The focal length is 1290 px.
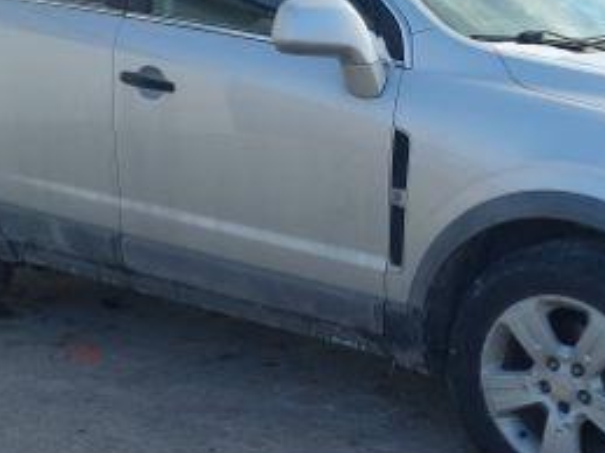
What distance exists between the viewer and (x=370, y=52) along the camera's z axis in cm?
388

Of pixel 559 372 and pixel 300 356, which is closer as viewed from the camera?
pixel 559 372

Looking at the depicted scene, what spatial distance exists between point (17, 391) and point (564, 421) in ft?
7.00

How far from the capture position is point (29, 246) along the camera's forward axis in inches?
204

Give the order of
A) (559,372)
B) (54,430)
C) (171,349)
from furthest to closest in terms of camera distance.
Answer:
(171,349) → (54,430) → (559,372)

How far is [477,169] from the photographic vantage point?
374cm

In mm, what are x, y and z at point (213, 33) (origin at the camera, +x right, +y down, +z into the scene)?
(-299, -654, 4413)

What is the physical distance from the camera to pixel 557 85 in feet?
12.2

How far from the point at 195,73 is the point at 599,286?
1.63 metres

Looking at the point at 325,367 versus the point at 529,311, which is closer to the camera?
the point at 529,311

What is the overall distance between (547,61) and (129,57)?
1.57m

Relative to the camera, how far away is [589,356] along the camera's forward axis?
11.8 feet

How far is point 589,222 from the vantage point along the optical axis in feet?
11.6

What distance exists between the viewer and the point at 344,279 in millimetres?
4134

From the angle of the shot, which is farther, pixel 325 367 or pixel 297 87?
pixel 325 367

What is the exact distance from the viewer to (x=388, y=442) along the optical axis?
4.31 m

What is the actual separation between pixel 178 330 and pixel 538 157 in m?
2.30

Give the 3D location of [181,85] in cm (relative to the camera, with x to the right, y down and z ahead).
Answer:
(-41, -48, 444)

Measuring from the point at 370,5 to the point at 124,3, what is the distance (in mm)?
1072

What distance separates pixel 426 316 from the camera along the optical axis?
13.0ft

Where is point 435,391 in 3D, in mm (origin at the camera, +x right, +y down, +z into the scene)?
(494, 610, 4767)

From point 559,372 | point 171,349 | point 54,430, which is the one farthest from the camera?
point 171,349

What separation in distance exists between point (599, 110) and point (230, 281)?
1477 millimetres
